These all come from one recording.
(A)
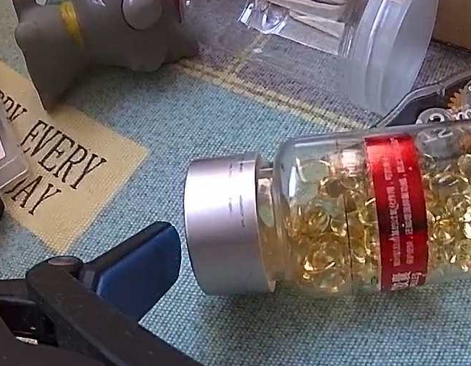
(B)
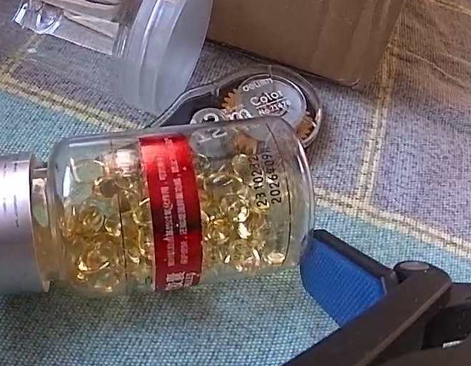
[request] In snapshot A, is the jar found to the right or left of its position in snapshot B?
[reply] right
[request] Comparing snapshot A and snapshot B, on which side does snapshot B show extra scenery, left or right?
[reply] right
